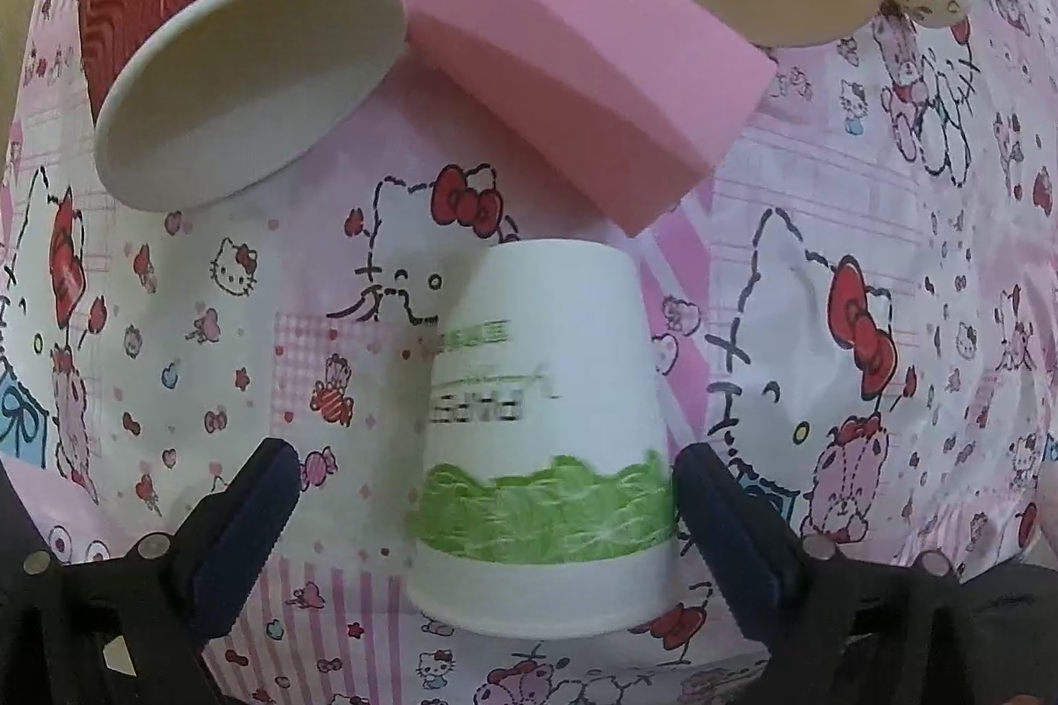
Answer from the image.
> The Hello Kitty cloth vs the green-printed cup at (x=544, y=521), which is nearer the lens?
The green-printed cup.
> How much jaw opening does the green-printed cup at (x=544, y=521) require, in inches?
2.2 inches.
